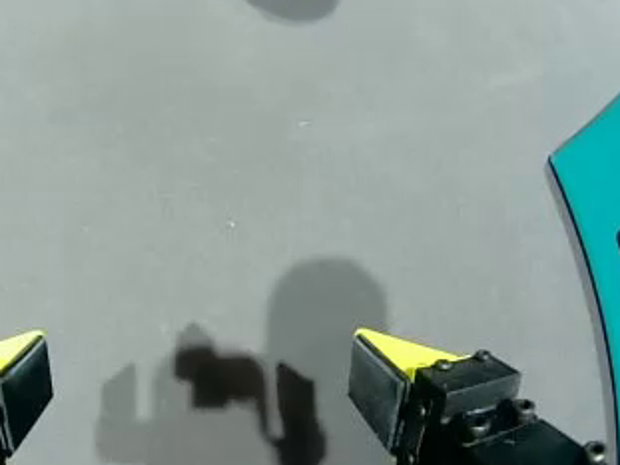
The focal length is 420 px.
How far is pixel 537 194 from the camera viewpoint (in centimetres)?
30.2

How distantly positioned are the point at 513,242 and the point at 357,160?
13.3 centimetres

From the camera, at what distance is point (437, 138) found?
30.3 centimetres

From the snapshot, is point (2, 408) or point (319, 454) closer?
point (2, 408)

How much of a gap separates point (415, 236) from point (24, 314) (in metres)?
0.267

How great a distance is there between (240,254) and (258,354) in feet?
0.208

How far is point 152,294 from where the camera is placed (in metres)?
0.249

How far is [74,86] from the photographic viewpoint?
0.280m

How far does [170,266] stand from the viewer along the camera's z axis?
10.04 inches

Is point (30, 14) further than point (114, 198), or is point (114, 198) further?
point (30, 14)

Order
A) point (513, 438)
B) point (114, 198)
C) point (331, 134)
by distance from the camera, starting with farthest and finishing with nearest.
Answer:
point (331, 134) > point (114, 198) > point (513, 438)

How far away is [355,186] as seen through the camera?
0.285 meters

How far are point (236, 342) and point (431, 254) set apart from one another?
0.455 ft

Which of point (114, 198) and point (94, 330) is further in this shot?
point (114, 198)

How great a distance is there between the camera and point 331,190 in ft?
0.926

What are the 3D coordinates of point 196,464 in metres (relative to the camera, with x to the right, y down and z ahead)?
(-0.060, 0.143, 0.225)

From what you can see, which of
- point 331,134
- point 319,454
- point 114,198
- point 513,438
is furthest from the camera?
point 331,134

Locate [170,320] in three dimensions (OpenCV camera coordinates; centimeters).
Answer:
(-8.3, 5.5, 24.6)

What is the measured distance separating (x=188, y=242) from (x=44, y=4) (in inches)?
11.07

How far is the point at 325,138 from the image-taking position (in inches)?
11.50

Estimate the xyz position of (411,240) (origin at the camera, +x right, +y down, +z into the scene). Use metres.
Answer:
(0.069, 0.006, 0.280)

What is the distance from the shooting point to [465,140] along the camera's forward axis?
12.06 inches

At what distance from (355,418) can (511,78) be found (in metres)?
0.298
